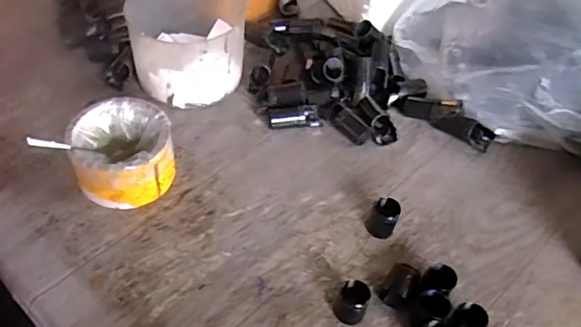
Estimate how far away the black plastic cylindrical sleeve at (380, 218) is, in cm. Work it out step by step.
Edge pixels: (391, 197), (374, 237)
Real span ≈ 3.6 cm
Apparent span = √((391 - 374)² + (237 - 197)²) = 43 px
Focal length ≈ 520 px
Depth = focal length × real span / apparent span = 520 × 3.6 / 43 = 43.5 cm
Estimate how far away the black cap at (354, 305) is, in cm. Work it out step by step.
Edge pixels: (359, 280), (343, 323)
Real span ≈ 3.4 cm
Apparent span = √((359 - 343)² + (323 - 280)²) = 46 px
Depth = focal length × real span / apparent span = 520 × 3.4 / 46 = 38.4 cm
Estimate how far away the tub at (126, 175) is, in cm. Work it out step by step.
Edge pixels: (121, 96), (122, 210)
Real span ≈ 9.8 cm
Apparent span = √((122 - 121)² + (210 - 96)²) = 114 px
Depth = focal length × real span / apparent span = 520 × 9.8 / 114 = 44.7 cm
